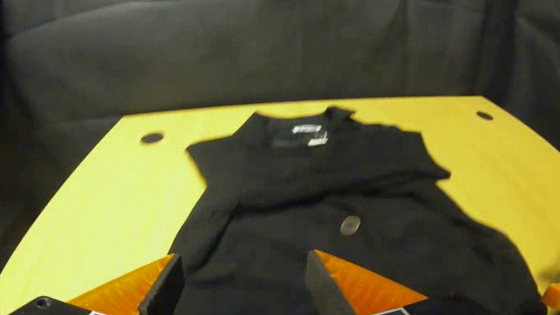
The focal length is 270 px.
am i right that the black button-front garment located at (326, 213) is further from camera than the surface at (131, 60)
[A] Yes
[B] No
B
How far away from the viewer does the yellow table located at (103, 213) sit?
[A] 60.9 centimetres
[B] 14.9 centimetres
[C] 7.3 centimetres
[D] 30.1 centimetres
D
Which one is more distant from the lens: the surface at (378, 238) or the surface at (181, 167)?
[A] the surface at (181, 167)
[B] the surface at (378, 238)
A
